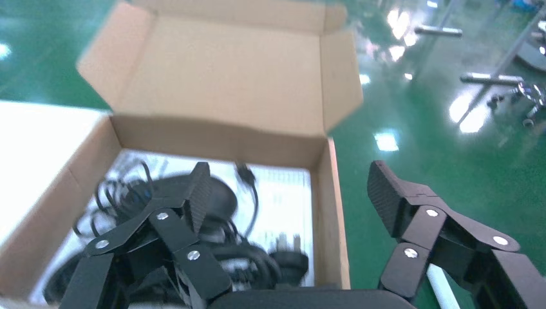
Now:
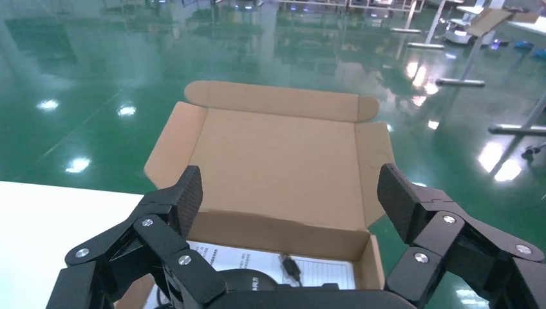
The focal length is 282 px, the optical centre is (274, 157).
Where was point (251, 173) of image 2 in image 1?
[205, 80]
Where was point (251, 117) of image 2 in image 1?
[206, 24]
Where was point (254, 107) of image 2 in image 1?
[210, 14]
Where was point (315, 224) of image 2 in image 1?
[271, 129]
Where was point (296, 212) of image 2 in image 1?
[251, 117]
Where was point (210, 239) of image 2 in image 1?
[163, 151]
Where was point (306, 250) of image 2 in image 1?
[262, 158]
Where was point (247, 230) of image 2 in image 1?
[201, 138]
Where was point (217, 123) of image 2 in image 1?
[169, 30]
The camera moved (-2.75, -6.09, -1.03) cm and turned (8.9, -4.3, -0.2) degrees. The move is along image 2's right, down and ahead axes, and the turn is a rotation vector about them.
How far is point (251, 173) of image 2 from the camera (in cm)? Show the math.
Same point in image 1: (205, 80)
Lens distortion: small
Corrected for the turn = (205, 80) rotated by (-8.9, 4.3, 0.2) degrees = (229, 126)
Shift in y = 126 - 173 = -47 px
Pixels from centre = 126 - 157 = -31 px
Depth = (focal length * move down - pixels from centre * move ahead) / shift = (282 * (-6.09) - (-31) * (-1.03)) / (-47) = (-1717.38 - 31.93) / (-47) = -1749.31 / (-47) = 37.2 cm
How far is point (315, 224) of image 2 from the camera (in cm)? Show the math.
Same point in image 1: (271, 129)
Lens distortion: small
Corrected for the turn = (271, 129) rotated by (-8.9, 4.3, 0.2) degrees = (292, 173)
Shift in y = 173 - 224 = -51 px
Pixels from centre = 173 - 157 = 16 px
Depth = (focal length * move down - pixels from centre * move ahead) / shift = (282 * (-6.09) - 16 * (-1.03)) / (-51) = (-1717.38 - (-16.48)) / (-51) = -1700.9 / (-51) = 33.4 cm
